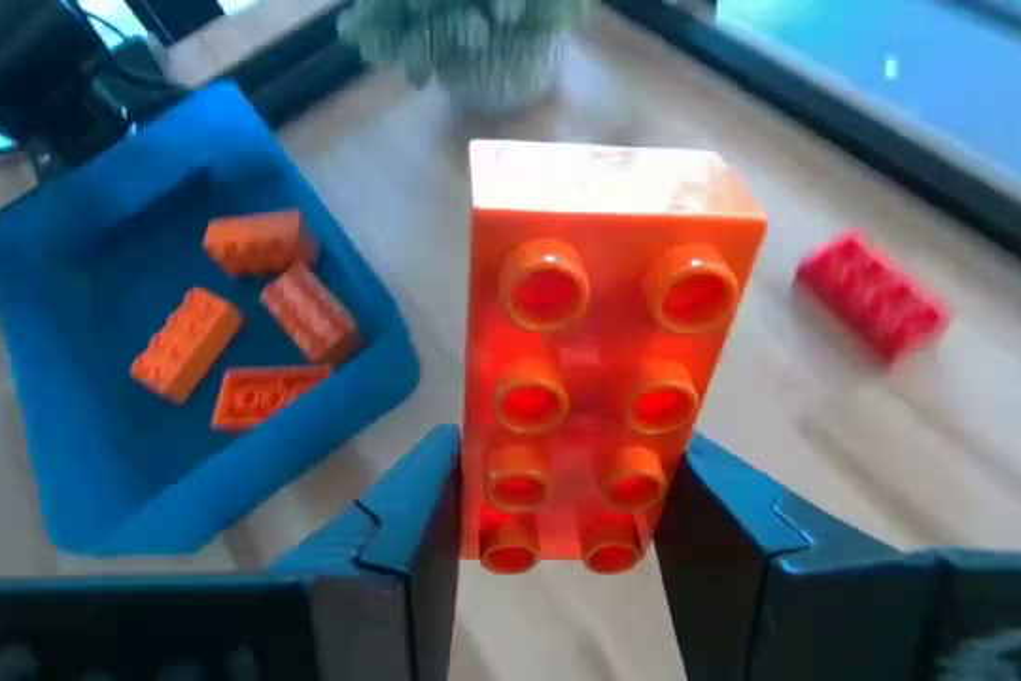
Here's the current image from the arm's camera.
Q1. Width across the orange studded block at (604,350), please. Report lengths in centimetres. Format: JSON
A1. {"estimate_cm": 3.2}

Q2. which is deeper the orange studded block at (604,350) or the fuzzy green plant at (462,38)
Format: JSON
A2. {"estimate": "fuzzy green plant"}

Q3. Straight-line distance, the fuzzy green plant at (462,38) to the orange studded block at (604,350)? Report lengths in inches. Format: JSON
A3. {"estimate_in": 12.2}

